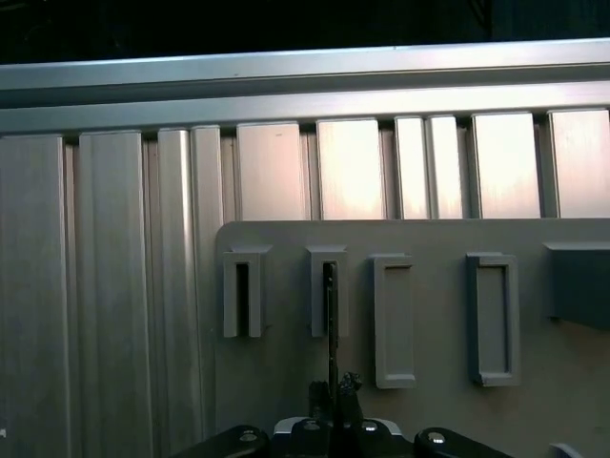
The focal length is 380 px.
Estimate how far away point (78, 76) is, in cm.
18.6
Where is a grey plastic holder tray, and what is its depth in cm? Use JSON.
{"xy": [475, 315], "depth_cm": 17.2}
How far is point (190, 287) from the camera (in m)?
0.18
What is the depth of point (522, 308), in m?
0.18
